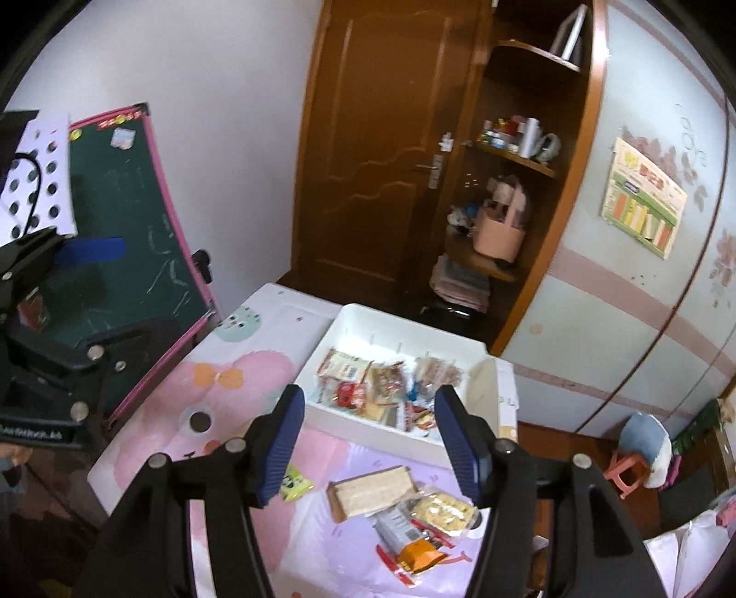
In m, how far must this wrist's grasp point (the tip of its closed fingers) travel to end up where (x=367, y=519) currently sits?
0.313

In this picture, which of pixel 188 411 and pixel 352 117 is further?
pixel 352 117

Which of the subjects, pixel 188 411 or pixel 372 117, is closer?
pixel 188 411

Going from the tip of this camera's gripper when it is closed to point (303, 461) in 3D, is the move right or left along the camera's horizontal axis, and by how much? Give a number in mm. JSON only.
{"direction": "left", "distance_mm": 100}

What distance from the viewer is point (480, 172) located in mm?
1221

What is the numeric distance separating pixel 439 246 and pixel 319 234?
0.754m

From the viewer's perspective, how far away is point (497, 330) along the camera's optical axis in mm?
1029

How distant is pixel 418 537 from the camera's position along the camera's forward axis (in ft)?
0.884

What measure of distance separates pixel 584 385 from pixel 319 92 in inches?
81.14

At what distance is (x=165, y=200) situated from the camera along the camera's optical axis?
57.6cm

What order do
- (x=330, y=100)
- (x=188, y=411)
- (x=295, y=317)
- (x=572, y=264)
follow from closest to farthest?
(x=188, y=411)
(x=295, y=317)
(x=572, y=264)
(x=330, y=100)

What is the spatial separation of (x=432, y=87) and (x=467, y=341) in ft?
4.328

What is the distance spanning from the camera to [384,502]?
0.334m

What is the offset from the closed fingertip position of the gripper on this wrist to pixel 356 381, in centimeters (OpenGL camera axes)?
(-2.3, -7.2, -34.1)

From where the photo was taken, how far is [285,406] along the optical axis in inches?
4.02

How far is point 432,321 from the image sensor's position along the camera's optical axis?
1.351 meters

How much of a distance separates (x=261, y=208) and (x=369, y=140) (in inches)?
27.09

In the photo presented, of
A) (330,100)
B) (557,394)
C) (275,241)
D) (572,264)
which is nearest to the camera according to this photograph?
(572,264)

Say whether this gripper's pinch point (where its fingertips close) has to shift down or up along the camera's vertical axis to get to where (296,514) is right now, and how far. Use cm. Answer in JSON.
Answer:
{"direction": "down", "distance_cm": 23.6}

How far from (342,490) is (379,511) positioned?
0.063m

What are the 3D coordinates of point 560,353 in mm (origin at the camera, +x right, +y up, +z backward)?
(804, -151, -977)

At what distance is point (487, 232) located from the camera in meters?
0.970

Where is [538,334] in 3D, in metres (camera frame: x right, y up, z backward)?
(0.668, -0.069, -0.966)

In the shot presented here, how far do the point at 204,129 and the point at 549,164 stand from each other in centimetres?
125.5

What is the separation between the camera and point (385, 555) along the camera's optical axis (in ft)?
0.901

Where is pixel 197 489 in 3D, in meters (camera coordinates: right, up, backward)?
(-0.053, -0.053, -0.063)

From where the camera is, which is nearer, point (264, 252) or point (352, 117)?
point (352, 117)
